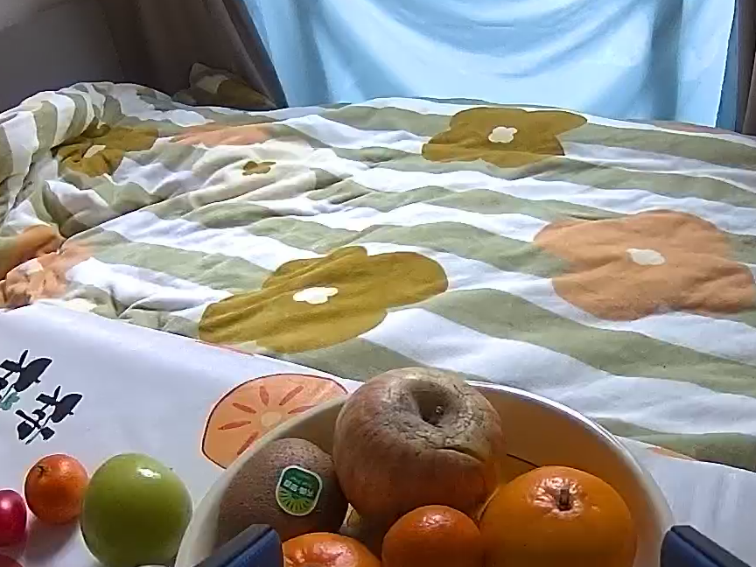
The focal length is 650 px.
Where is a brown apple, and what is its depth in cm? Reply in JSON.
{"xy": [418, 445], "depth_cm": 24.1}
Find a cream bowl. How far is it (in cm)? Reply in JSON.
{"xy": [650, 489], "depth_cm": 25.4}
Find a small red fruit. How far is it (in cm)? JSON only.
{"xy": [2, 515], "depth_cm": 27.8}
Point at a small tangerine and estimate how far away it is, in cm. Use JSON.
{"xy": [431, 552], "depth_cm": 21.9}
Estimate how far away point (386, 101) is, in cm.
126.2
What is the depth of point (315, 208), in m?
0.995
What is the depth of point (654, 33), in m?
1.293
